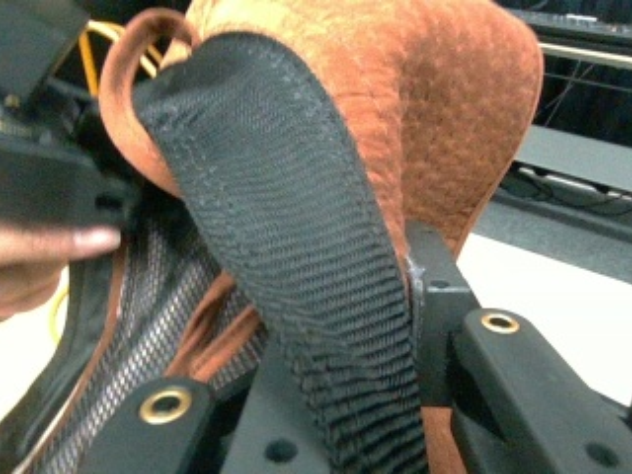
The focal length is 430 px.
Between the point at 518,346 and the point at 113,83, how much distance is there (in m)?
0.128

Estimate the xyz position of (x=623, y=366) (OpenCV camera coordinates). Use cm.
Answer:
(29.3, 12.3, 39.3)

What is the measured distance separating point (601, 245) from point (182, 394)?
193.6cm

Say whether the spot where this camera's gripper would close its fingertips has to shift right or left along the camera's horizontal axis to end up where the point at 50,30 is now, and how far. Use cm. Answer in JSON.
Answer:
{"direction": "left", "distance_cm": 10.4}

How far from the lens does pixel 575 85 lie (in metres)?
1.647

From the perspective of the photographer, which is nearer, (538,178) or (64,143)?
(64,143)

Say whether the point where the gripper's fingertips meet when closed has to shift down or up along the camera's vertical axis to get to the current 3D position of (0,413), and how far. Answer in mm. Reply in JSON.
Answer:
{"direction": "down", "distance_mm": 129}

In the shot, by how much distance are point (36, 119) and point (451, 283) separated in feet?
0.511

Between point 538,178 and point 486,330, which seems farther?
point 538,178

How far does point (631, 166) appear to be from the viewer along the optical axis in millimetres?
1509

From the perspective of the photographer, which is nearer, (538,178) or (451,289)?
(451,289)

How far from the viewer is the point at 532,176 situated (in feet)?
6.629

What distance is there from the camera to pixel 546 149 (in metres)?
1.686

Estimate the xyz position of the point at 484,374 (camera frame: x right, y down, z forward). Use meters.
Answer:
(0.026, 0.021, 0.064)

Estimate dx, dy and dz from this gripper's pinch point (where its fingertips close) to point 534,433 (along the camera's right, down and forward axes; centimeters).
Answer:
(1.2, 1.7, -6.2)

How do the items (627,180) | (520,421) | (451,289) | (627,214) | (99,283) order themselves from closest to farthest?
1. (520,421)
2. (451,289)
3. (99,283)
4. (627,180)
5. (627,214)

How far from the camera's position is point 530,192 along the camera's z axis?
196.6cm

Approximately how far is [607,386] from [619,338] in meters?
0.073

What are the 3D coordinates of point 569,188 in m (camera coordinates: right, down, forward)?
(1.204, -0.230, 1.969)

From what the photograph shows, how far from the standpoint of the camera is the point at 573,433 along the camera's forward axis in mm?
50

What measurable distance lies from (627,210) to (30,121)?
2.255 m

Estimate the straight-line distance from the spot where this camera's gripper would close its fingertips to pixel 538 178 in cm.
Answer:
219.3

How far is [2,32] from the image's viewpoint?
5.54 inches

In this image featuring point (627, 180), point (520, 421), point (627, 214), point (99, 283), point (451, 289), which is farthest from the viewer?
point (627, 214)

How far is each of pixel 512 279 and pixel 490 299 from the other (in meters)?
0.052

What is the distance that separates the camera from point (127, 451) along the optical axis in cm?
5.3

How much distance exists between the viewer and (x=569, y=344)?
413 mm
